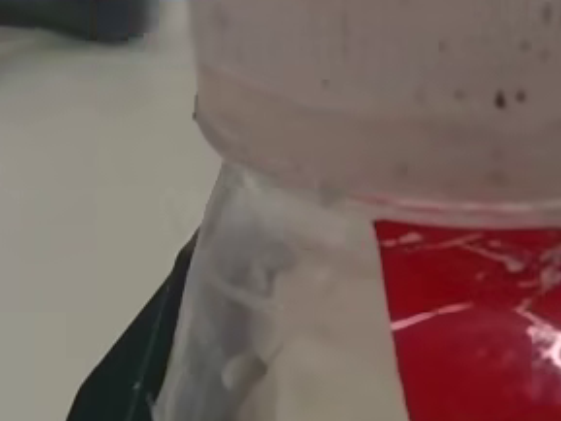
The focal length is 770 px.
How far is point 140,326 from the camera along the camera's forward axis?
0.074 meters

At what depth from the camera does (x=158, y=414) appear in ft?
0.213

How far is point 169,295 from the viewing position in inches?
2.89

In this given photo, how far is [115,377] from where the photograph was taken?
70mm
